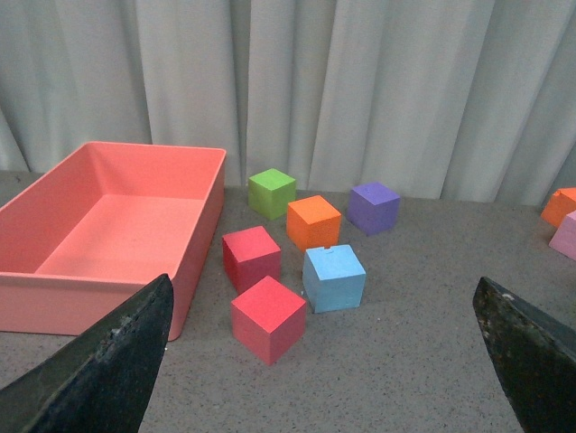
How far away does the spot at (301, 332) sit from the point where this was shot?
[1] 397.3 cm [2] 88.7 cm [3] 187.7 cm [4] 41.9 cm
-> 4
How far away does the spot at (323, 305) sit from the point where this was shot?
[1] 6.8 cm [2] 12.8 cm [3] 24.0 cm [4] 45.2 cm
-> 4
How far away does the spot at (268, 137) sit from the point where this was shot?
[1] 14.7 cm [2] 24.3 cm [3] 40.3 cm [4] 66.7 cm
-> 4
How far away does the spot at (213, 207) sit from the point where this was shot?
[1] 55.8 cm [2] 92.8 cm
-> 1
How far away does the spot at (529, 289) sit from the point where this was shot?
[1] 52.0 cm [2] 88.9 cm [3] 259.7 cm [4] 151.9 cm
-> 1
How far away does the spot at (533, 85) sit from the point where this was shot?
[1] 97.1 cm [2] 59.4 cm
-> 2
